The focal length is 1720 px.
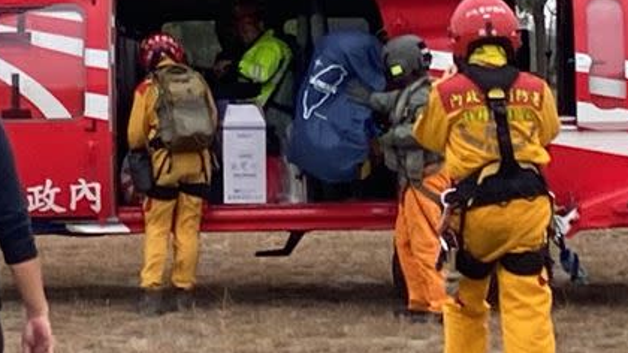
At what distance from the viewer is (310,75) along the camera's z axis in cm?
1057

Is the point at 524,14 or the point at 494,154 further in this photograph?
the point at 524,14

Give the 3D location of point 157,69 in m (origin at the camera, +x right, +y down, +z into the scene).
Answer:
(-0.95, -0.65, 10.39)

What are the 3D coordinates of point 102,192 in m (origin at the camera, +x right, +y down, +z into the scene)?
(-1.32, 0.10, 10.68)

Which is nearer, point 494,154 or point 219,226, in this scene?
point 494,154

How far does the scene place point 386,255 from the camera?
1434 centimetres

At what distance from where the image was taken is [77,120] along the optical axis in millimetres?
10624

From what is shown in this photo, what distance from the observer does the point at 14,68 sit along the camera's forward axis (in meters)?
10.7

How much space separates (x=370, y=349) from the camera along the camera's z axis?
9.16 metres

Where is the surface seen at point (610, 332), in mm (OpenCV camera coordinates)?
(1656, 871, 9641)

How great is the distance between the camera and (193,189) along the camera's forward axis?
10499 mm

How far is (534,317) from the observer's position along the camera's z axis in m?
6.65

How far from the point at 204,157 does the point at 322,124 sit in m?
0.75

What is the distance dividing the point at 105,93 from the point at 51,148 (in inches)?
18.8

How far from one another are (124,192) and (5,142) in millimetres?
6131

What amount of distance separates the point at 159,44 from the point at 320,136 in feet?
3.73

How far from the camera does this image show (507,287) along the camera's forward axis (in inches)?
265

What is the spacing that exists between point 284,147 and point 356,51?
0.84m

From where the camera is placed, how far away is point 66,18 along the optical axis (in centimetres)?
1066

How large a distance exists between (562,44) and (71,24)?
10.1 ft
